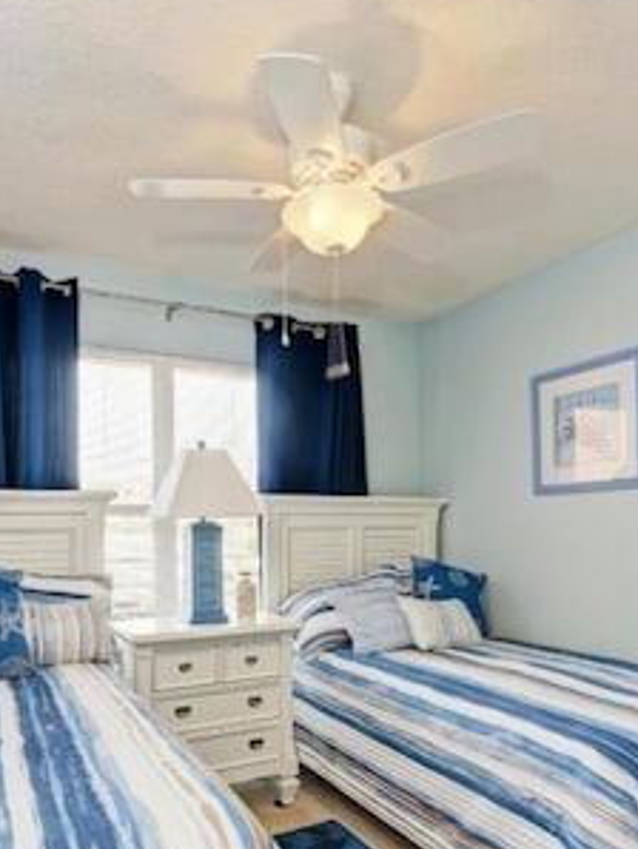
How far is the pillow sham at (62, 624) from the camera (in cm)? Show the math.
Endpoints: (25, 628), (110, 628)
True size ≈ 29.7 cm
Apparent size = 110 - 25 = 85 px
Focal length ≈ 630 px
Depth = focal length · true size / apparent size = 630 · 29.7 / 85 = 220.1 cm
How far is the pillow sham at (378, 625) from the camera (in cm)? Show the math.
Endpoints: (334, 613), (405, 613)
True size ≈ 30.7 cm
Apparent size = 405 - 334 = 71 px
Depth = focal length · true size / apparent size = 630 · 30.7 / 71 = 272.4 cm
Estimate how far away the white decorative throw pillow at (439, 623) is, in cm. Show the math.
Endpoints: (398, 598), (481, 641)
True size ≈ 41.8 cm
Apparent size = √((481 - 398)² + (641 - 598)²) = 93 px
Depth = focal length · true size / apparent size = 630 · 41.8 / 93 = 283.2 cm
